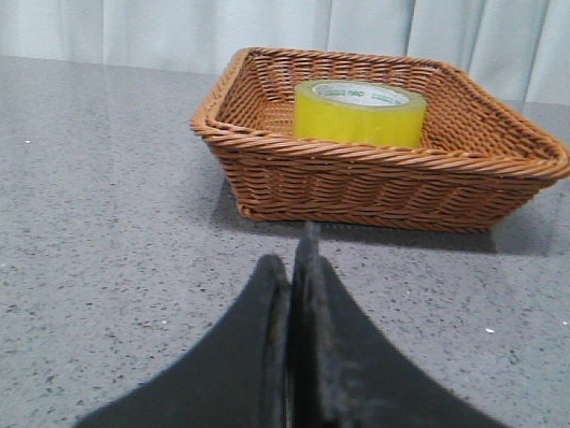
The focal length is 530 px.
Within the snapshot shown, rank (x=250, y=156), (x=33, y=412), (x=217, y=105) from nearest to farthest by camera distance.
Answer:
(x=33, y=412) < (x=250, y=156) < (x=217, y=105)

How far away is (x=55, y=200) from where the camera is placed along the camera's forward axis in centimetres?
36.0

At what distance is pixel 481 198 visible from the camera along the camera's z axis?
0.323 meters

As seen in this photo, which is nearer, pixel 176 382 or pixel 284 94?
pixel 176 382

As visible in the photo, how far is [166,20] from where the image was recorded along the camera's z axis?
73.0 cm

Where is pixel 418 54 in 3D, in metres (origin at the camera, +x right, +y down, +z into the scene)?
(0.192, -0.229, 0.740)

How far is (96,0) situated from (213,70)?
7.13 inches

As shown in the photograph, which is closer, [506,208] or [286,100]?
[506,208]

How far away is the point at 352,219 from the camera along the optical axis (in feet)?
1.149

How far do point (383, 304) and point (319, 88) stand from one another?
24.2 cm

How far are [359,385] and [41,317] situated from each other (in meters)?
0.224

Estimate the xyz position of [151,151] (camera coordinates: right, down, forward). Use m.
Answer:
(-0.116, -0.055, 0.458)

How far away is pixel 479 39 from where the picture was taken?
735 millimetres

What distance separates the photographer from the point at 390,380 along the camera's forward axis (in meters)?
0.068

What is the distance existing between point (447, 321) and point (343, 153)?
10.4cm

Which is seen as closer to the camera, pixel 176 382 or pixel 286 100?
pixel 176 382

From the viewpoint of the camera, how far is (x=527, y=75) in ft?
2.513

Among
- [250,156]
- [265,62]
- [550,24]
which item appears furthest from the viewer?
[550,24]

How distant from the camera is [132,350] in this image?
0.237 metres

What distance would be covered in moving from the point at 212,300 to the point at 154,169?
0.181 meters

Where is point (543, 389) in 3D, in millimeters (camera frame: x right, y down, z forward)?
(112, 76, 234)

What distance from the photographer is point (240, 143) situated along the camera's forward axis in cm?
29.6

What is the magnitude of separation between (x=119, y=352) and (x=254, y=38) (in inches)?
23.31
